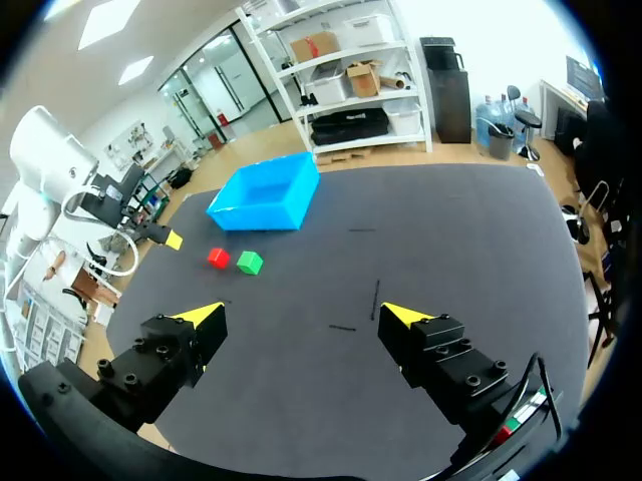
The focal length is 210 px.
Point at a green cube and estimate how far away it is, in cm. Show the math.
Position in the image: (249, 263)
Edges: (244, 273), (255, 251)
Size in the image = sqrt((255 - 244)**2 + (273 - 251)**2) = 25 px
Real size ~ 4.4 cm
Distance = focal length * real size / size in the image = 210 * 4.4 / 25 = 37.0 cm
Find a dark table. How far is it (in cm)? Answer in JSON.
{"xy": [451, 261], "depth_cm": 24.5}
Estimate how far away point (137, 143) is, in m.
3.27
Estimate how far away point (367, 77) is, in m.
1.21
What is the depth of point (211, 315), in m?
0.09
